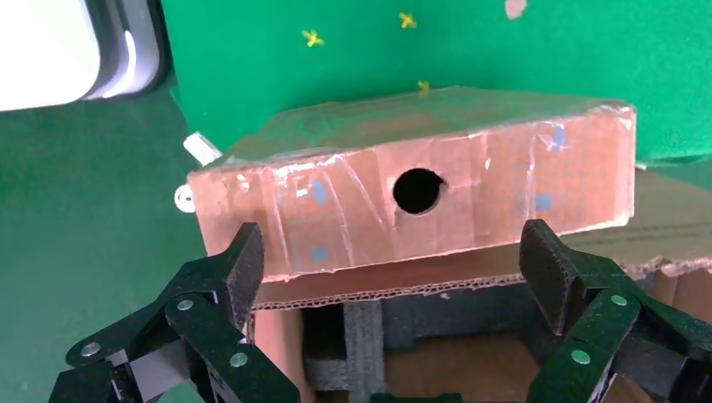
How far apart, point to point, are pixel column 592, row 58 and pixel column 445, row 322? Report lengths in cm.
32.8
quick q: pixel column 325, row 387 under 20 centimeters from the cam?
No
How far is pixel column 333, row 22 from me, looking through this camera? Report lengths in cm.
36.6
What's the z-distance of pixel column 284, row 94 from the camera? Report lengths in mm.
387
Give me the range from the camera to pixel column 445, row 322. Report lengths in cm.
49.9
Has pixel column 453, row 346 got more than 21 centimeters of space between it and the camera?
Yes
